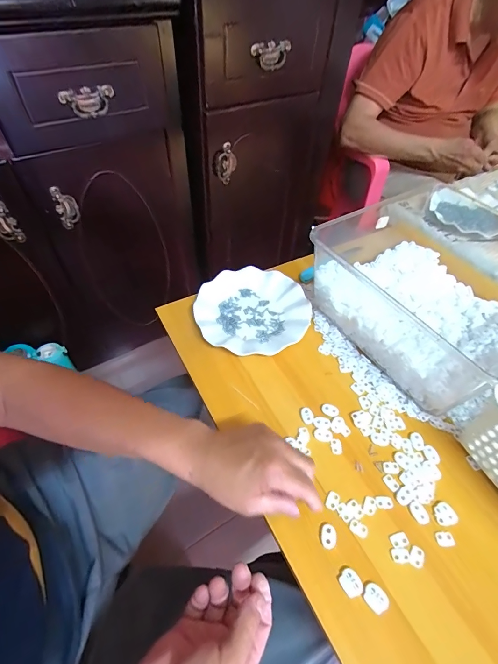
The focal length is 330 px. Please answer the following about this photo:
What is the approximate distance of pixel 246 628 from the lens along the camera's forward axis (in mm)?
286

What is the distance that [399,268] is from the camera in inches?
23.55

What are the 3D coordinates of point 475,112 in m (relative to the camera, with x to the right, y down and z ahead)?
(0.685, -0.663, 1.008)

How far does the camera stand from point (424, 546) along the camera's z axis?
35.8 centimetres

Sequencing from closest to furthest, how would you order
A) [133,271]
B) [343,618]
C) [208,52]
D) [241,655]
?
[241,655]
[343,618]
[208,52]
[133,271]

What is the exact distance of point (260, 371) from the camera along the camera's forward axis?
494mm

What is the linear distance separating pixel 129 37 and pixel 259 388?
1.977ft

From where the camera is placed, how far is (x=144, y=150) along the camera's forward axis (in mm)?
667

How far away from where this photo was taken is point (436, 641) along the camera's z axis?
1.001 feet

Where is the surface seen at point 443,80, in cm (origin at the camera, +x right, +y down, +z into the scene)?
(50.1, -64.7, 85.8)

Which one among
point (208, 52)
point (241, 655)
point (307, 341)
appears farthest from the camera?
point (208, 52)

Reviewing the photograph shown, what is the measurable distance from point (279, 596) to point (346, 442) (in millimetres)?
191

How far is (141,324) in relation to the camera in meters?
1.028

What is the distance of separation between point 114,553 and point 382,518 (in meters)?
0.347

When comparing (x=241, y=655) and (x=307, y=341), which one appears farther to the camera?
(x=307, y=341)

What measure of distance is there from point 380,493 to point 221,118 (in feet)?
2.380

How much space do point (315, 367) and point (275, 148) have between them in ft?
1.841

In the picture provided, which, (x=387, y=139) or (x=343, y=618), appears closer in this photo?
(x=343, y=618)

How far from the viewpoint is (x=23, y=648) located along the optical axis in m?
0.257

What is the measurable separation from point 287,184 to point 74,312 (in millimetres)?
685

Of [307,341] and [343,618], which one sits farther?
[307,341]

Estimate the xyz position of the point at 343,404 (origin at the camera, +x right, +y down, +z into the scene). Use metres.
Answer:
(0.131, 0.101, 0.462)

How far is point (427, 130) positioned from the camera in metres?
0.952
